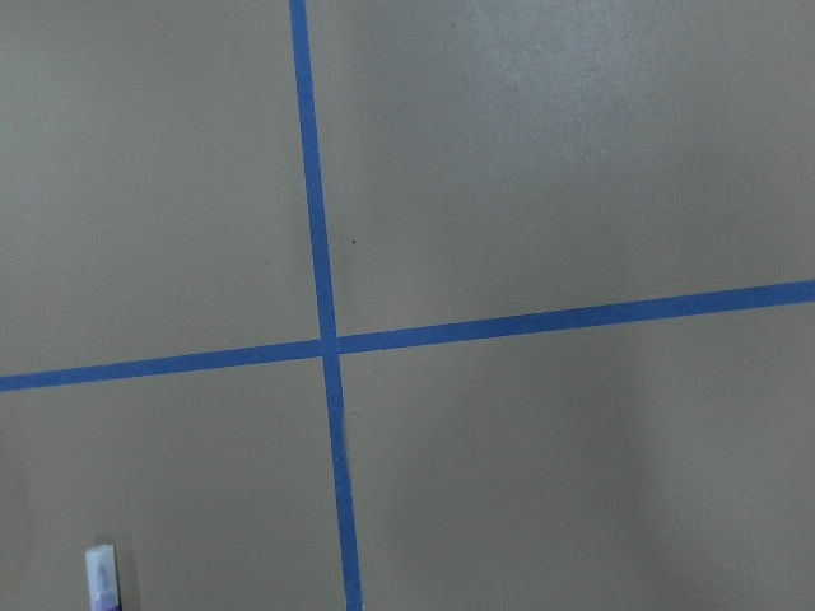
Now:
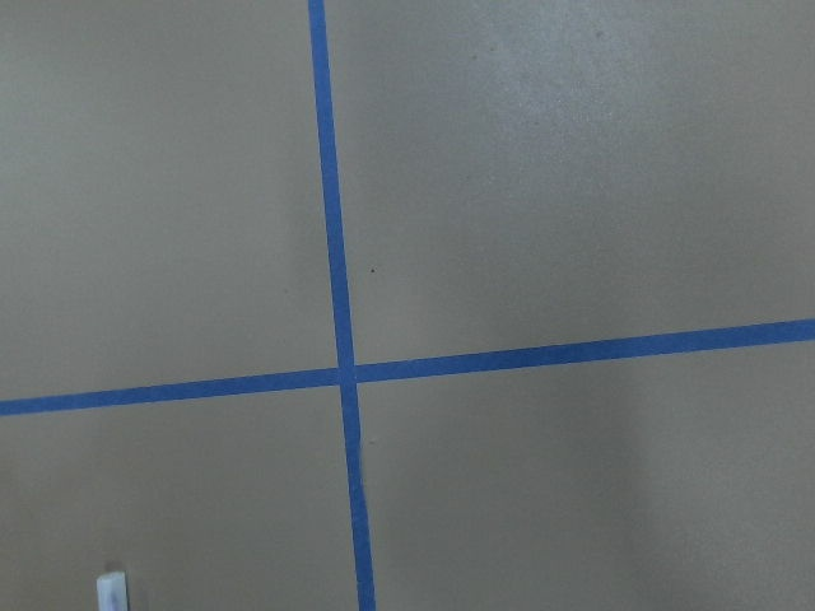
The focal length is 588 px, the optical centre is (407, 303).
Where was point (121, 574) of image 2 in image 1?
[109, 546]
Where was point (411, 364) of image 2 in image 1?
[393, 335]
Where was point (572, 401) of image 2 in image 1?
[552, 369]
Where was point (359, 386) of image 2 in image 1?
[341, 357]
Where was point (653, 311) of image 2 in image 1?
[633, 277]
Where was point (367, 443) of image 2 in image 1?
[349, 414]
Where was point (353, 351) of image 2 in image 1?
[335, 323]
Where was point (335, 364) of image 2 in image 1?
[317, 336]
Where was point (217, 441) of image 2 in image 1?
[201, 413]
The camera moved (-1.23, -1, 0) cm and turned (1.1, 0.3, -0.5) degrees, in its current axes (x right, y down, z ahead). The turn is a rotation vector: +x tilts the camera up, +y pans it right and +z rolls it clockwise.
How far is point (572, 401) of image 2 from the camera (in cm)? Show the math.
Same point in image 1: (552, 369)
Lens distortion: small
Corrected for the turn = (552, 369) rotated by (-1.1, -0.3, 0.5) degrees = (548, 382)
Parallax in x = 548 - 572 = -24 px
Pixels from centre = 548 - 407 = 141 px
Depth = (focal length · move right - pixels from centre · move ahead) / parallax = (588 · (-1.23) - 141 · 0) / (-24) = (-723.24 - 0) / (-24) = -723.24 / (-24) = 30.1 cm
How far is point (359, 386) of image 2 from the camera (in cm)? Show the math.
Same point in image 1: (341, 357)
Lens distortion: small
Corrected for the turn = (341, 357) rotated by (-1.1, -0.3, 0.5) degrees = (337, 368)
Parallax in x = 337 - 359 = -22 px
Pixels from centre = 337 - 407 = -70 px
Depth = (focal length · move right - pixels from centre · move ahead) / parallax = (588 · (-1.23) - (-70) · 0) / (-22) = (-723.24 - 0) / (-22) = -723.24 / (-22) = 32.9 cm
